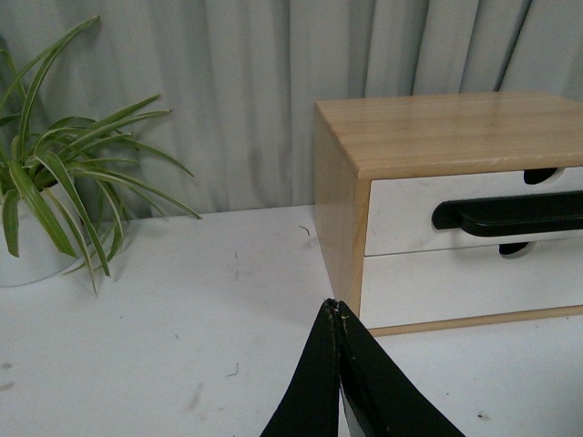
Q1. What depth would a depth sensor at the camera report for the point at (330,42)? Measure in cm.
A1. 52.9

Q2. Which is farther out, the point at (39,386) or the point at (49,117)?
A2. point at (49,117)

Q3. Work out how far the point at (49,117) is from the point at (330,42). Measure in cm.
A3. 43.3

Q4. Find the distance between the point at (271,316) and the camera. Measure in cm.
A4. 44.8

